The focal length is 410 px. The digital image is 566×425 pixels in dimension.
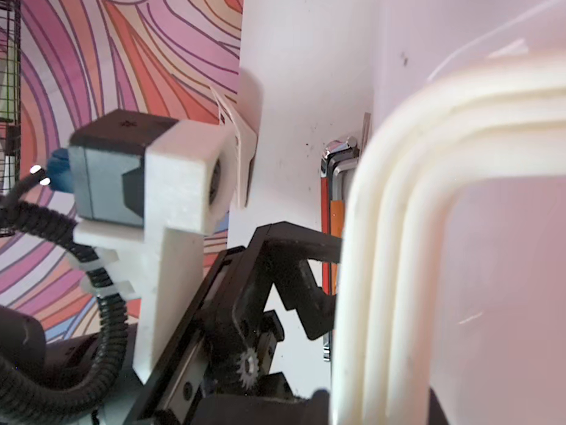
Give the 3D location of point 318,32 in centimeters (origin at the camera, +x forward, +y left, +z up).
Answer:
(40.2, -3.7, 17.0)

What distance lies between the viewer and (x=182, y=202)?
14.6cm

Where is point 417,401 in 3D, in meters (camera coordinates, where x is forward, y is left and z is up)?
(0.073, -0.024, -0.032)

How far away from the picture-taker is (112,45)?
0.643 metres

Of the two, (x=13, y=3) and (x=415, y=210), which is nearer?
(x=415, y=210)

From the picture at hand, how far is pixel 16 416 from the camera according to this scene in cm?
17.3

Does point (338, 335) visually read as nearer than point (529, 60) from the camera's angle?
No

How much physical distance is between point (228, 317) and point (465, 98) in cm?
14.4

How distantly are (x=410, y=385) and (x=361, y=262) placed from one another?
0.022 m

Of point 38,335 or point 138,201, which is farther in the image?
point 38,335

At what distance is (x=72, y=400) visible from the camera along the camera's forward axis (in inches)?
7.23

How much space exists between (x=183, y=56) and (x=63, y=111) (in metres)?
0.179

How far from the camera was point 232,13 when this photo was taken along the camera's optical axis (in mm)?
684

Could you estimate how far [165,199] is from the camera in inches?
5.75

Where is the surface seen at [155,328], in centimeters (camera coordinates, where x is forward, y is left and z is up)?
(17.0, 4.5, -3.9)

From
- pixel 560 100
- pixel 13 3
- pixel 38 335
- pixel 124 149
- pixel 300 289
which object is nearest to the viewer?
pixel 560 100

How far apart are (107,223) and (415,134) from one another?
0.122 metres

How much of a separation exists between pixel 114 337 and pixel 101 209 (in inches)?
2.29

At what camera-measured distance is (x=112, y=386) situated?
192 mm

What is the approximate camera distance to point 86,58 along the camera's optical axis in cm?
63.6

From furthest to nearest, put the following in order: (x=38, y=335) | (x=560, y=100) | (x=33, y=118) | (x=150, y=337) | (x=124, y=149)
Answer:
(x=33, y=118) > (x=38, y=335) > (x=150, y=337) > (x=124, y=149) > (x=560, y=100)

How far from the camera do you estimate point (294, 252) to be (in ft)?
0.725

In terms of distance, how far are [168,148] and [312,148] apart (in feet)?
0.941
